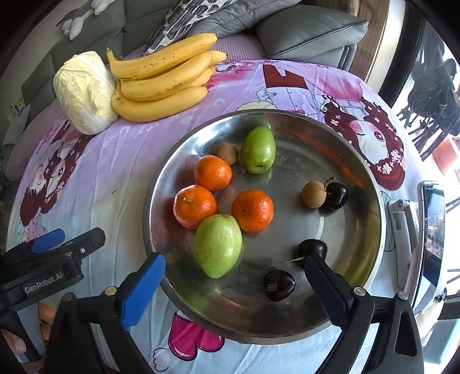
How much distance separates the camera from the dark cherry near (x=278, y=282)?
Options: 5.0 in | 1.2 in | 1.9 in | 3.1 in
5.0 in
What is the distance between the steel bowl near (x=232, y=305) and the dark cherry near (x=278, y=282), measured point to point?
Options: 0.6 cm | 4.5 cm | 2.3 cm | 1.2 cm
4.5 cm
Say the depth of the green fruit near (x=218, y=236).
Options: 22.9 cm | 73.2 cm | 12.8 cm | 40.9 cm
12.8 cm
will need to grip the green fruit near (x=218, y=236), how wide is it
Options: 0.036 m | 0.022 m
0.036 m
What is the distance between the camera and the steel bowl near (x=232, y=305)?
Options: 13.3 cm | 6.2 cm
13.3 cm
